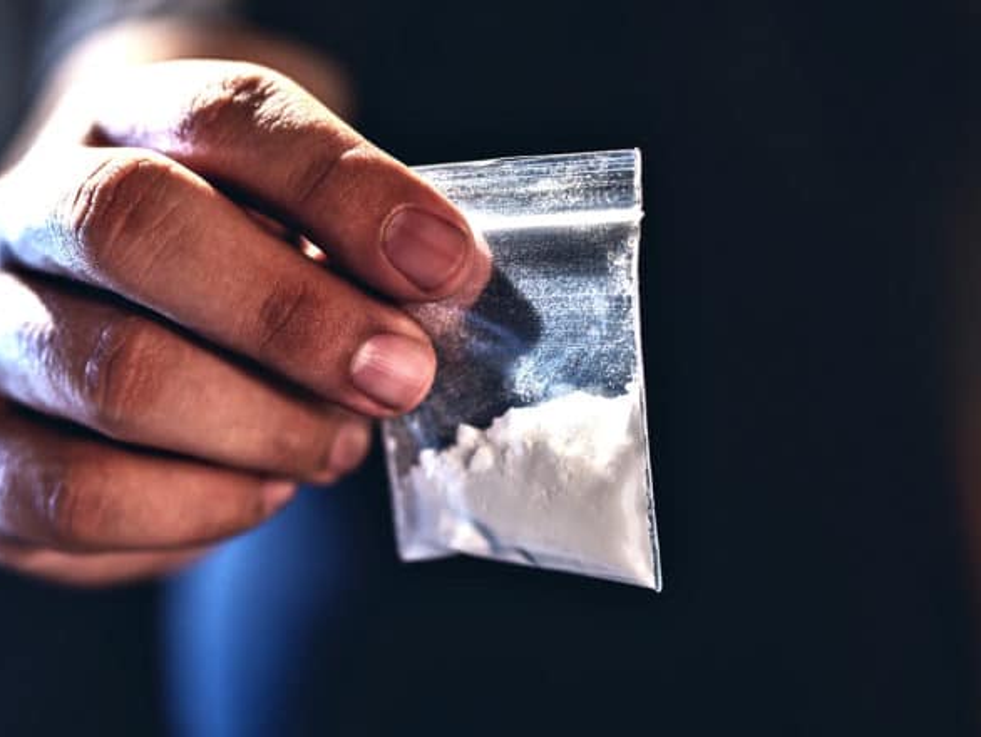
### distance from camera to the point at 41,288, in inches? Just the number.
9.2

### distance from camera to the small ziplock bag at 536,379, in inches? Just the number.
8.2

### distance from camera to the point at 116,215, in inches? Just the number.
8.3

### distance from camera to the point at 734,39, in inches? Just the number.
10.3

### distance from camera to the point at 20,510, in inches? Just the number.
9.6

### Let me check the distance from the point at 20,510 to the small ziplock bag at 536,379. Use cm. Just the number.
9.6

